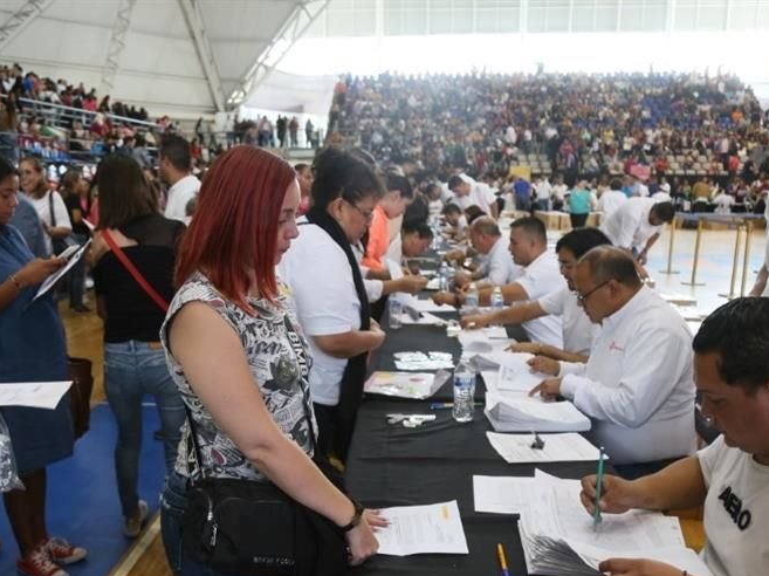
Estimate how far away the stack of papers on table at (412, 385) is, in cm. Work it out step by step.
Endpoints: (364, 385), (444, 384)
Real size ~ 29.2 cm
Size in the image = sqrt((444 - 364)**2 + (385 - 384)**2) = 80 px
Focal length ~ 750 px
Distance from the camera = focal length * real size / size in the image = 750 * 29.2 / 80 = 273.8 cm
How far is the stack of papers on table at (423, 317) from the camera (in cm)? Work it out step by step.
Endpoints: (394, 317), (445, 320)
Real size ~ 29.0 cm
Size in the image = sqrt((445 - 394)**2 + (320 - 317)**2) = 51 px
Distance from the camera = focal length * real size / size in the image = 750 * 29.0 / 51 = 426.5 cm
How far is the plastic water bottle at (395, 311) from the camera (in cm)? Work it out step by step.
Endpoints: (396, 294), (395, 328)
Real size ~ 19.9 cm
Size in the image = sqrt((396 - 395)**2 + (328 - 294)**2) = 34 px
Distance from the camera = focal length * real size / size in the image = 750 * 19.9 / 34 = 439.0 cm
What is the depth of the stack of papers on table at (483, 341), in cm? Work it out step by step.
Endpoints: (459, 342), (508, 338)
Real size ~ 23.8 cm
Size in the image = sqrt((508 - 459)**2 + (342 - 338)**2) = 49 px
Distance from the camera = focal length * real size / size in the image = 750 * 23.8 / 49 = 364.3 cm
